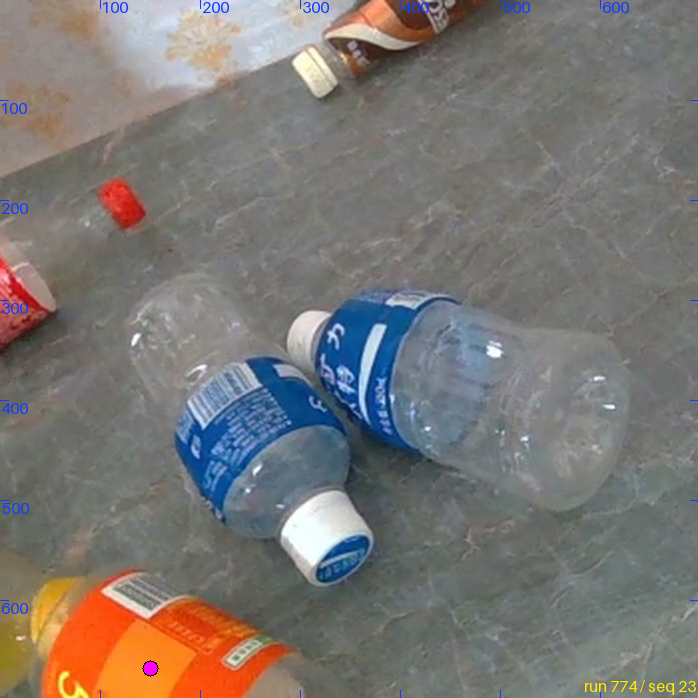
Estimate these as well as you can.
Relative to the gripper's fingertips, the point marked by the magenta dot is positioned 7.3 cm left, 16.4 cm down and 10.7 cm forward.
